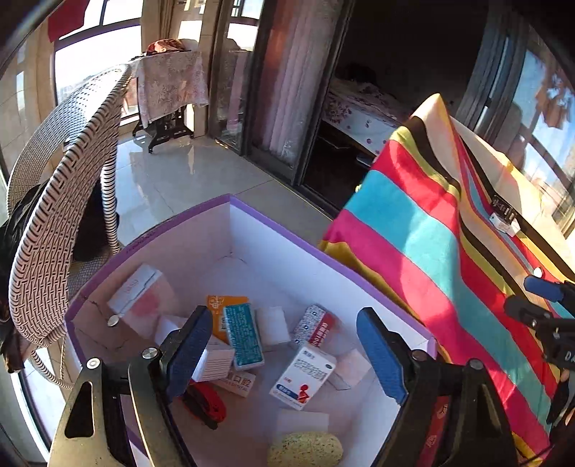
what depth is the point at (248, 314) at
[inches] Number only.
9.0

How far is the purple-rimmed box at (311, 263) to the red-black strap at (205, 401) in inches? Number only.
7.3

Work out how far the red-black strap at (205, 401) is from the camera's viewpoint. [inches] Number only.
6.9

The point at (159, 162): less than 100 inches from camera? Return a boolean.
true

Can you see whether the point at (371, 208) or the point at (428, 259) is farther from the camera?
point at (371, 208)

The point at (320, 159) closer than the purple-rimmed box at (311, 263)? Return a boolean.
false

